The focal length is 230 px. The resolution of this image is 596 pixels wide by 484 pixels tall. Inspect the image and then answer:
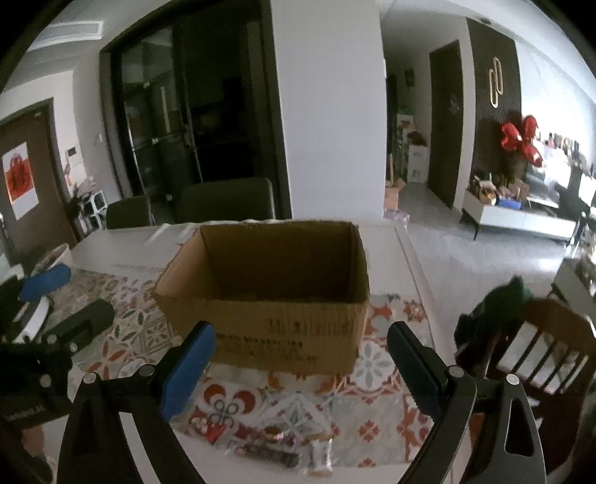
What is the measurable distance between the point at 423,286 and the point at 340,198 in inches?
42.12

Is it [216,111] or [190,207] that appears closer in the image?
[190,207]

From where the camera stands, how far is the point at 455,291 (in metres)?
1.31

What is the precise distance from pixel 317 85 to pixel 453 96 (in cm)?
206.0

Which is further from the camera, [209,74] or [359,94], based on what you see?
[209,74]

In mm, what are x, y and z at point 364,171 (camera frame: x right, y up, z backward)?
(367, 499, -1256)

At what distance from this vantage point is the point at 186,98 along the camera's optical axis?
1164 mm

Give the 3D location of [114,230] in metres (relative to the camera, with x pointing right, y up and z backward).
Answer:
(-0.851, 0.118, -0.785)

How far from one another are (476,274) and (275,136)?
5.658ft

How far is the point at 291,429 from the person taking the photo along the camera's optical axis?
21.7 centimetres

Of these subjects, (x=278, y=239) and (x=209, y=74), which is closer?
(x=278, y=239)

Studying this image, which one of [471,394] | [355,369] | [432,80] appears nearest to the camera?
[471,394]

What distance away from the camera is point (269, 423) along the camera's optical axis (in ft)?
0.73

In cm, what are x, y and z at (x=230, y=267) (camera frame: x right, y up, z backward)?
(-11.6, -1.8, -36.0)

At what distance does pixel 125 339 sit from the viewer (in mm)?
325

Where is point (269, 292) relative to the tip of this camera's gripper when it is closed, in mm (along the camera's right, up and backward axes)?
(-56, -25, -255)

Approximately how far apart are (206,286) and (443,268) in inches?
66.44

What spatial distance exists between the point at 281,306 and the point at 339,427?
0.17 meters

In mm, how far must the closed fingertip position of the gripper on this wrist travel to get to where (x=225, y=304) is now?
98

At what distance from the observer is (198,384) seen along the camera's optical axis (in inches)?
10.50

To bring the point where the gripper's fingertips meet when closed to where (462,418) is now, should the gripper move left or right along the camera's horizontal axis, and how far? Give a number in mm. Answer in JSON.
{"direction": "right", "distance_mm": 47}

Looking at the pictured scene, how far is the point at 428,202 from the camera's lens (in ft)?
8.20

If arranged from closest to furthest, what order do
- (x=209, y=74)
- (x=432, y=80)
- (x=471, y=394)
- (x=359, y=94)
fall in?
(x=471, y=394), (x=359, y=94), (x=209, y=74), (x=432, y=80)

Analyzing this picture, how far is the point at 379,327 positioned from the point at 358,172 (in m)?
1.13

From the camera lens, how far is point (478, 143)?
153.4 cm

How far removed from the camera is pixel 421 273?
421 millimetres

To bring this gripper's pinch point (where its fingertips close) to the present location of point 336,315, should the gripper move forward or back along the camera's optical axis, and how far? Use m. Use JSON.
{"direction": "forward", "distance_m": 0.061}
